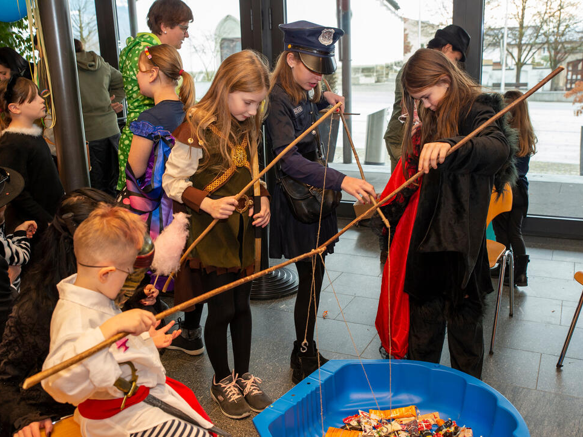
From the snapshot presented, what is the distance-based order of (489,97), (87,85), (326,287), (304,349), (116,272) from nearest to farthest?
(116,272) < (489,97) < (304,349) < (326,287) < (87,85)

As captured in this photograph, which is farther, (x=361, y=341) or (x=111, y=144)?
(x=111, y=144)

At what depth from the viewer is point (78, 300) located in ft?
4.22

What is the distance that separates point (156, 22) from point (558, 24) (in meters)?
2.92

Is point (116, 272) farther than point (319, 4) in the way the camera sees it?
No

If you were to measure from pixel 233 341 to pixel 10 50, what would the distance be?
9.07 ft

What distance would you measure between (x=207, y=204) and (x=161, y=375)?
672 millimetres

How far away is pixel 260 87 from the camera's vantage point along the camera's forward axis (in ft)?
6.28

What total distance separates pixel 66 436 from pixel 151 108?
1.42 metres

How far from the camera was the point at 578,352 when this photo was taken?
257 centimetres

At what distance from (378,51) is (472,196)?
309cm

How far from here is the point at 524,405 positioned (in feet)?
7.16

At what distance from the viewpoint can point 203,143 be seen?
1925mm

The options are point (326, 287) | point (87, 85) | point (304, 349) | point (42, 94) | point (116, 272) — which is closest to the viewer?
point (116, 272)

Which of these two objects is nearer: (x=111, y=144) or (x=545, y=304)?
(x=545, y=304)

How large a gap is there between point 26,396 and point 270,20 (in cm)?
343

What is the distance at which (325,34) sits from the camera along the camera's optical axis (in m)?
2.10

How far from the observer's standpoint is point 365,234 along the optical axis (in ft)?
14.7

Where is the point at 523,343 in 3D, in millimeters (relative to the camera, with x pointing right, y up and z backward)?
(1139, -612, -2681)

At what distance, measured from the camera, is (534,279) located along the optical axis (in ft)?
11.3

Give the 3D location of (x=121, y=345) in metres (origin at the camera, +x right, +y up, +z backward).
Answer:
(-0.40, -0.30, -1.29)

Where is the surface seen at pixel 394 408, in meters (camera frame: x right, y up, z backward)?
(0.38, -0.71, -2.04)

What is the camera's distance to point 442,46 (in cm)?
331
